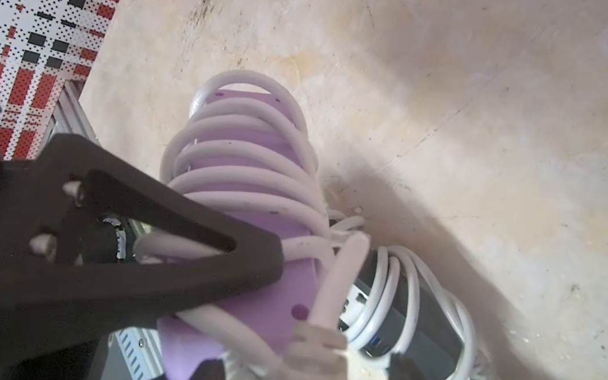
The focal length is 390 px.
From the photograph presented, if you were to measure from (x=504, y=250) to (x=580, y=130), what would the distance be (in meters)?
0.086

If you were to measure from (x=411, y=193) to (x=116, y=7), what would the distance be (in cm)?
60.1

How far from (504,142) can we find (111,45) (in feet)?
1.874

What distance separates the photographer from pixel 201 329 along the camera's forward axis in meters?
0.114

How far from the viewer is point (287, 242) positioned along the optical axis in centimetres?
13.2

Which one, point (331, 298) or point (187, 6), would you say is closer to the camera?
point (331, 298)

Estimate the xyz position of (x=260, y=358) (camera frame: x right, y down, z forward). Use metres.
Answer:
(-0.012, 0.044, 0.110)

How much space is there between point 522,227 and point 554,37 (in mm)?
120

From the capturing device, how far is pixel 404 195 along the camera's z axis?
1.022 feet

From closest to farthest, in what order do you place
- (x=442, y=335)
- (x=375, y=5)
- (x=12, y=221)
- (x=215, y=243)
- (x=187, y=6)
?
(x=12, y=221) < (x=215, y=243) < (x=442, y=335) < (x=375, y=5) < (x=187, y=6)

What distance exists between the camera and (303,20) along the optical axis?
37.3 centimetres

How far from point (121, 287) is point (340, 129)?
0.890ft

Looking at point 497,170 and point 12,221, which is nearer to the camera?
point 12,221

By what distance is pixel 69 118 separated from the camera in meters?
0.647

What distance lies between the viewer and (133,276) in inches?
3.99

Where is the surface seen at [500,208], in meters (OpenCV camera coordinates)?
(0.137, 0.011, 0.271)

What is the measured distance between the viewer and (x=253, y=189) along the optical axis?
14.6 centimetres

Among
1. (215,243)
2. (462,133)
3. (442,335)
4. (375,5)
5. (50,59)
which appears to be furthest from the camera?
(50,59)

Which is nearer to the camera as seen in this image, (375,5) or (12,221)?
(12,221)

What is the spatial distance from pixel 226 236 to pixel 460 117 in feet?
0.742

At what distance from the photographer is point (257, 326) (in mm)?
122

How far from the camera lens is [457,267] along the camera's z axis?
0.943 ft

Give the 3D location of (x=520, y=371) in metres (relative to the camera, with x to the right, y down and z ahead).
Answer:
(0.144, 0.112, 0.263)
